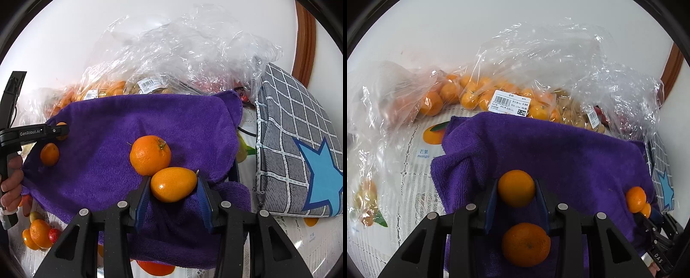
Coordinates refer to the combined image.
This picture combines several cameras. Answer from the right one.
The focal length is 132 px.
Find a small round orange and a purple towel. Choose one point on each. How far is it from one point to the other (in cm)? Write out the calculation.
Small round orange: at (516, 187), depth ≈ 10.4 cm
Purple towel: at (561, 154), depth ≈ 17.6 cm
Gap across the image ≈ 6.7 cm
Depth gap = 17.6 - 10.4 = 7.2 cm
Distance = √(gap across the image² + depth gap²) = √(6.7² + 7.2²) = 9.8 cm
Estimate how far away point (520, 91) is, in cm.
19.3
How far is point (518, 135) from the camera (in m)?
0.16
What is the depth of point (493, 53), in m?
0.17
